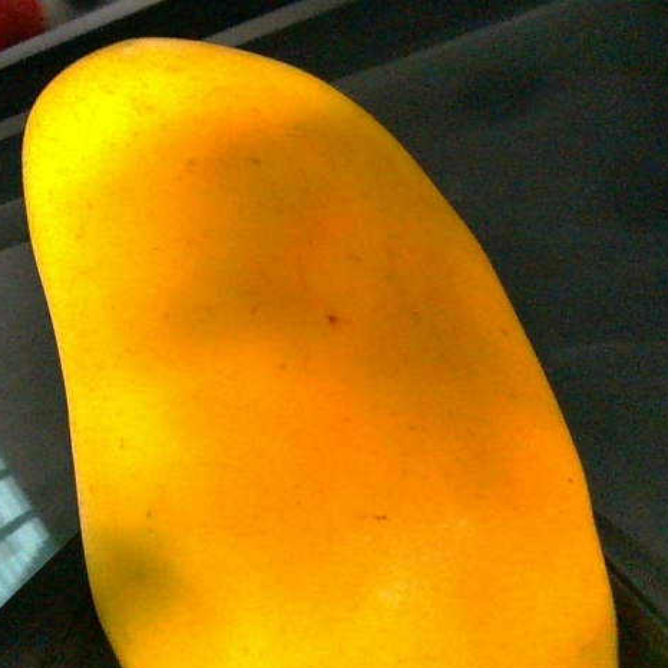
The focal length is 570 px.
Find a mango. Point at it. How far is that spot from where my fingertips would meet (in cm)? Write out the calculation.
Where the fingertips would meet: pixel (328, 479), depth ≈ 10.0 cm
Mango: pixel (298, 402), depth ≈ 6.2 cm
Forward = object depth - fingertip depth = 6.2 - 10.0 = -3.8 cm
Right of the fingertips ≈ -0.6 cm
Down from the fingertips ≈ -1.7 cm
Total distance = sqrt(forward^2 + right^2 + down^2) = sqrt((-3.8)^2 + (-0.6)^2 + (-1.7)^2) = 4.2 cm
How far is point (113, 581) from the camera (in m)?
0.066
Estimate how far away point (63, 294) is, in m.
0.069
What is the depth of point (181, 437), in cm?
6.2
